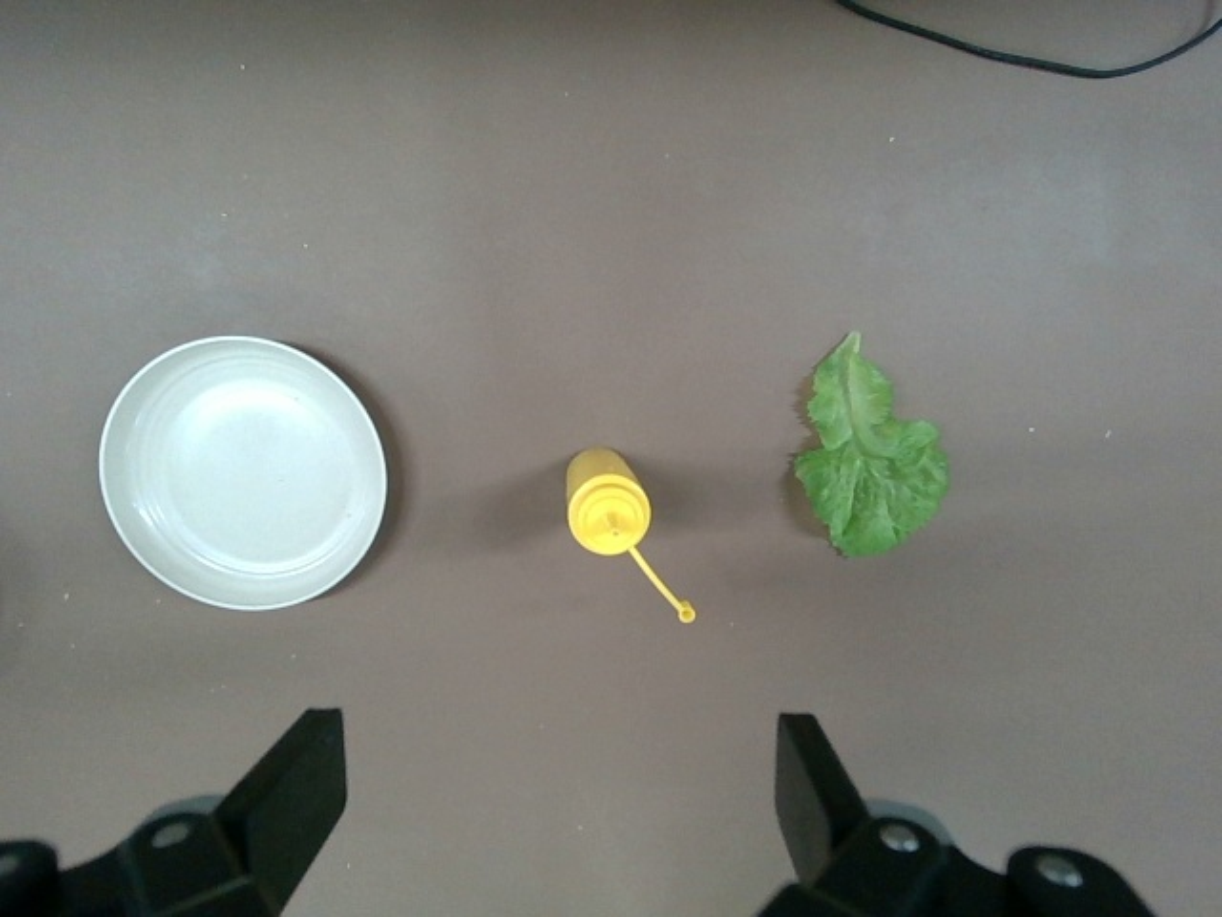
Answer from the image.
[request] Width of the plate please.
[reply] 0.200 m
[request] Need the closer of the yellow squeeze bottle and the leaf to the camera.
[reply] the yellow squeeze bottle
